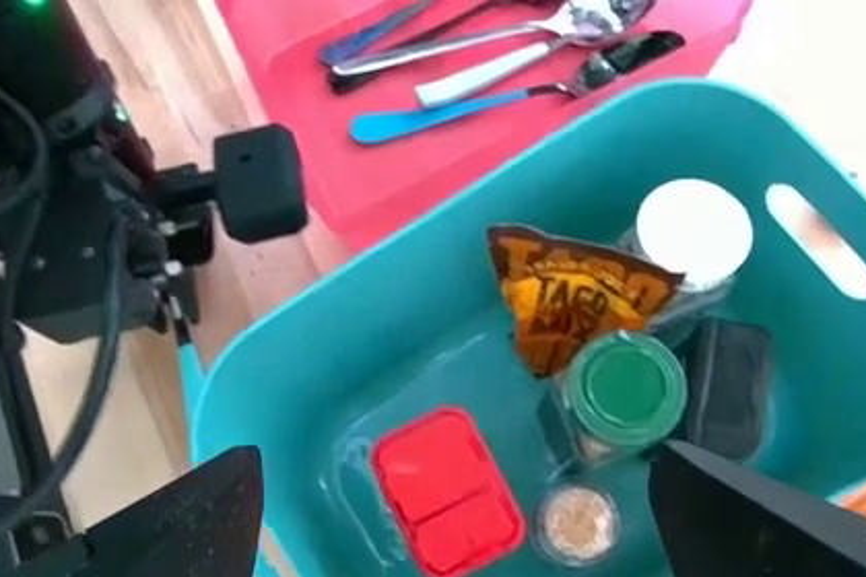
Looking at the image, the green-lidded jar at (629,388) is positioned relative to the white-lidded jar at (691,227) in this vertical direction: down.
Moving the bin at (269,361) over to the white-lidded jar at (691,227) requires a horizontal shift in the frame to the right.
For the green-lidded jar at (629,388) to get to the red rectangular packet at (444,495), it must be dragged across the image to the left.
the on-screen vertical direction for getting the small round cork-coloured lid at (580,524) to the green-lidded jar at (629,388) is up
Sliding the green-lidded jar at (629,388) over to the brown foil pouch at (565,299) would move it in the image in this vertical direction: up.
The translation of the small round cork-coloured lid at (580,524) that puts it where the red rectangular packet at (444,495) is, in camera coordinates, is 2.4 inches left, 0.6 inches up and 0.5 inches back.
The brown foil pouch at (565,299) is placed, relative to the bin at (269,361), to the right in this shot.
